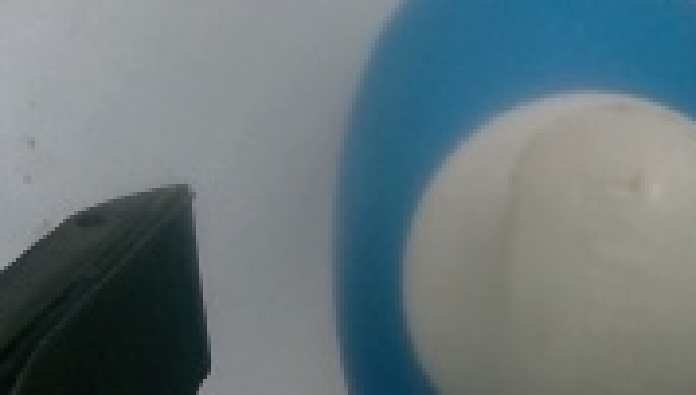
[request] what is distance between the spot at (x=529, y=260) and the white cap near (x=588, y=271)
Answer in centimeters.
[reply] 0.5 centimeters
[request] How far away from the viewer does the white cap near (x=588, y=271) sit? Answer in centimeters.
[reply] 6.2 centimeters
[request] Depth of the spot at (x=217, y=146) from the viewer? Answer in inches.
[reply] 10.4 inches
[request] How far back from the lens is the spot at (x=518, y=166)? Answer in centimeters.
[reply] 6.5 centimeters
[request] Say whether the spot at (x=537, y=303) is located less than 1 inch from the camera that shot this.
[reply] No
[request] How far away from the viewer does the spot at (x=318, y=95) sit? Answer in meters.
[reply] 0.259 meters
